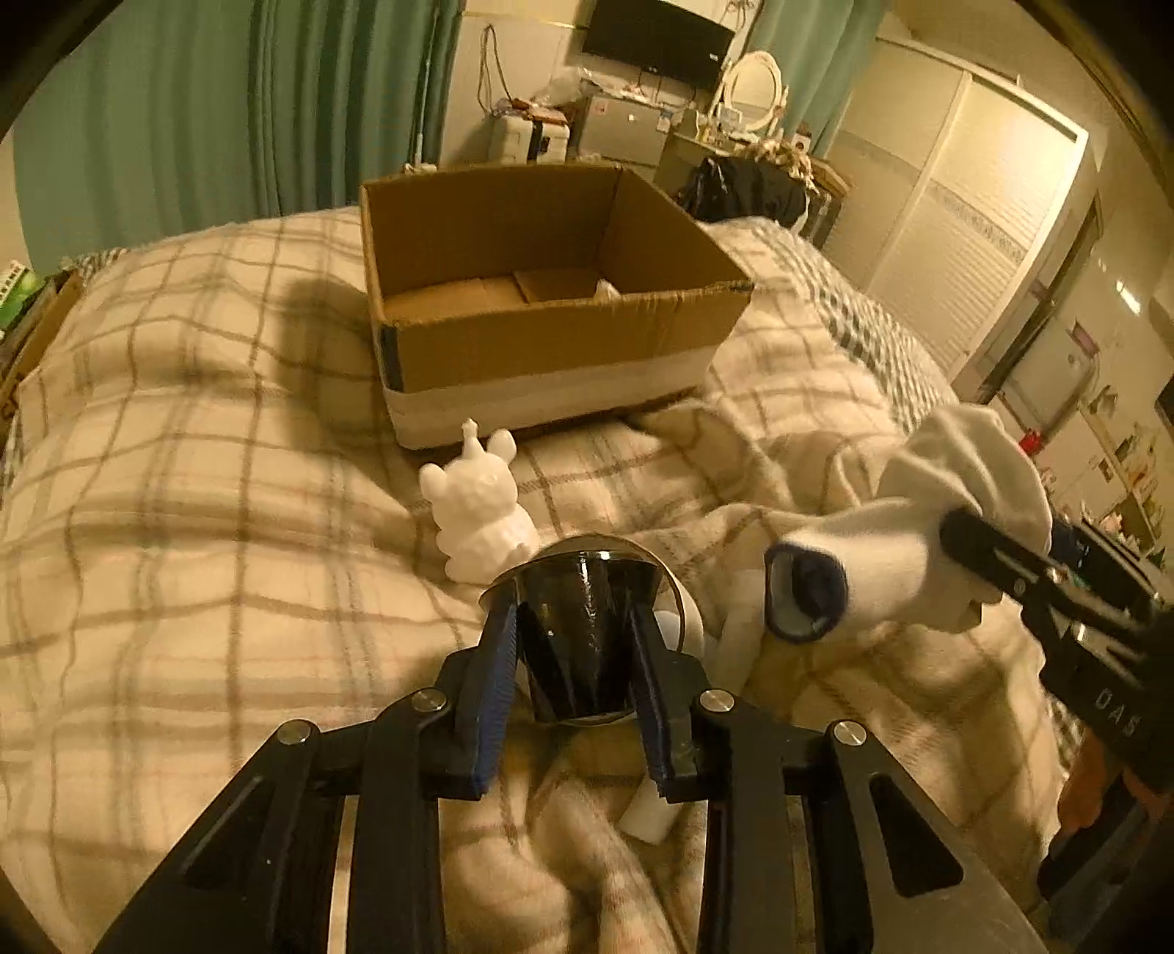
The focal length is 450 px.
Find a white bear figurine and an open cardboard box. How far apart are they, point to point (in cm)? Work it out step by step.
White bear figurine: at (481, 518), depth ~ 21.4 cm
Open cardboard box: at (544, 368), depth ~ 22.4 cm
Offset in the image plane ~ 8.2 cm
Depth offset = 22.4 - 21.4 = 1.0 cm
Straight-line distance = sqrt(offset in the image plane**2 + depth offset**2) = sqrt(8.2**2 + 1.0**2) = 8.3 cm
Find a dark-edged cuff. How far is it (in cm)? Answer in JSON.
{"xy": [804, 595], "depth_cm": 12.0}
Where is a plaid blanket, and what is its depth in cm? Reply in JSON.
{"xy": [184, 478], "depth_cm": 14.6}
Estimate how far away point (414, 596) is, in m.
0.196
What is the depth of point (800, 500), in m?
0.206
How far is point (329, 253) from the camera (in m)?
0.304
